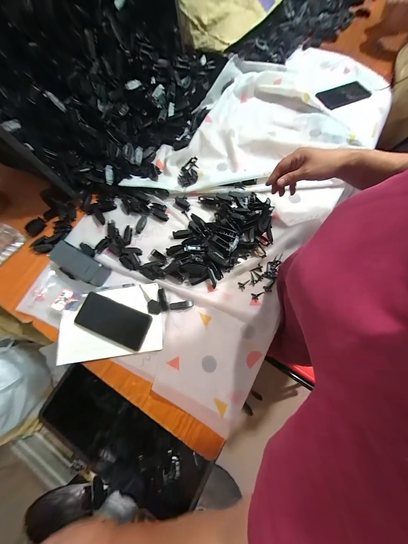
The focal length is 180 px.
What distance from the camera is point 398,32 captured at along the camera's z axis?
55.8cm

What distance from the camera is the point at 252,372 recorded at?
36.7 centimetres

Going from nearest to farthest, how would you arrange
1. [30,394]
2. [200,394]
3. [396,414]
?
[396,414] → [200,394] → [30,394]

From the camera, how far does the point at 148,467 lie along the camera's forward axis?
57.2 centimetres

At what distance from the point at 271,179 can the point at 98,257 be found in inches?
17.47

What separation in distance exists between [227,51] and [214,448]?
3.424 feet

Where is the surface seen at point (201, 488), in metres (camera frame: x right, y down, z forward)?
(-0.008, 0.706, 0.577)

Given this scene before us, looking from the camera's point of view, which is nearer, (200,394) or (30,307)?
(200,394)

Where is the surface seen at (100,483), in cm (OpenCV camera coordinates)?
(-24.1, 49.2, 41.3)

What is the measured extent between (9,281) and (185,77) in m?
0.761

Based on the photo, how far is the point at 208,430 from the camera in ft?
1.121

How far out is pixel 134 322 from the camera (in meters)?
0.397

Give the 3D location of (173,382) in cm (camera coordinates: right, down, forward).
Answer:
(-6.3, 22.7, 36.5)

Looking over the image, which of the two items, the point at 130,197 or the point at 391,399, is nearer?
the point at 391,399

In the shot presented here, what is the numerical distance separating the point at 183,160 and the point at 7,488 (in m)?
1.657

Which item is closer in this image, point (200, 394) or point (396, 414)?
point (396, 414)

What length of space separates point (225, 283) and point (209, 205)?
0.214m

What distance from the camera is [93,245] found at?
456mm

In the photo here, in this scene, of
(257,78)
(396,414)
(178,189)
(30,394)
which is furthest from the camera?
(30,394)

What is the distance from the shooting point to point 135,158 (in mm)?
488

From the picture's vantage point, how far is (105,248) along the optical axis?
17.91 inches

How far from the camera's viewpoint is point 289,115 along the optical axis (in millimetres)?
520

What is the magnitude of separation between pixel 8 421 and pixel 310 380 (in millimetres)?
1072
